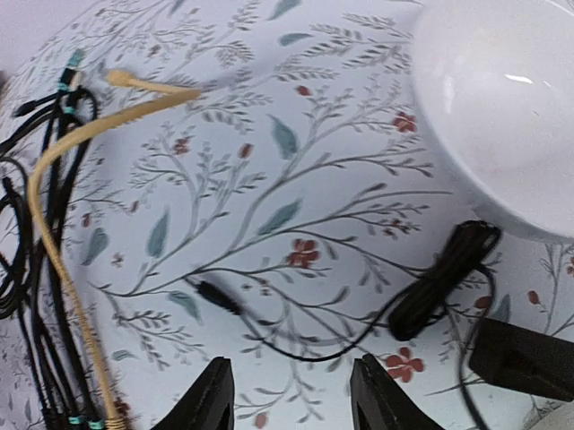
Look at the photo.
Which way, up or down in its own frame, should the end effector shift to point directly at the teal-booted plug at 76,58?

Up.

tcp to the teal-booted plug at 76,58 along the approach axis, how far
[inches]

7.9 inches.

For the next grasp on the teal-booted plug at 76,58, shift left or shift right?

Left.

